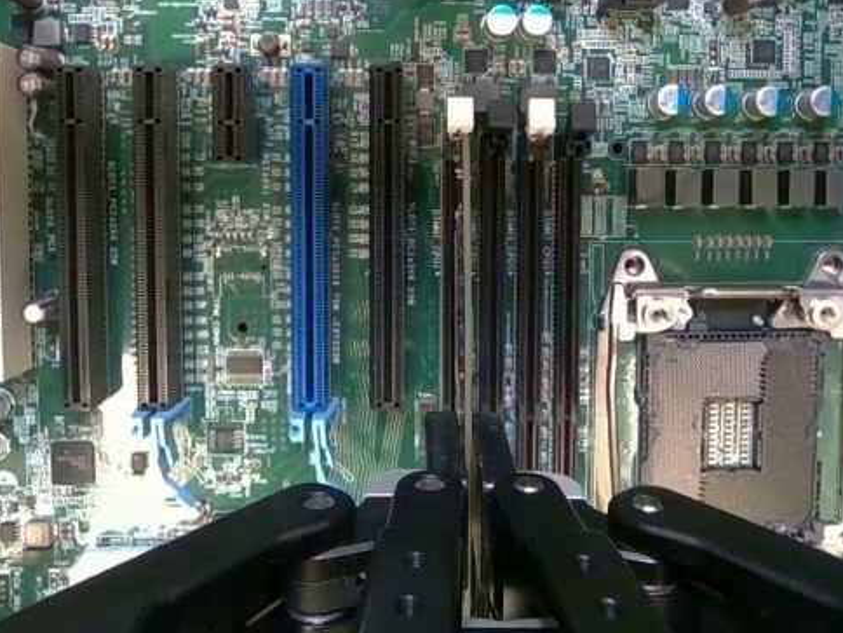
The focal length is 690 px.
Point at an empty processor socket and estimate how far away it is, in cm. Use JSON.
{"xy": [735, 428], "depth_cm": 19.0}
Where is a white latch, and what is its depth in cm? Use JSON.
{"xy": [460, 115], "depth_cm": 16.9}
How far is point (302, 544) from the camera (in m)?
0.092
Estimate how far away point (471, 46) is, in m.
0.186
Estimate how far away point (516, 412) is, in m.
0.188
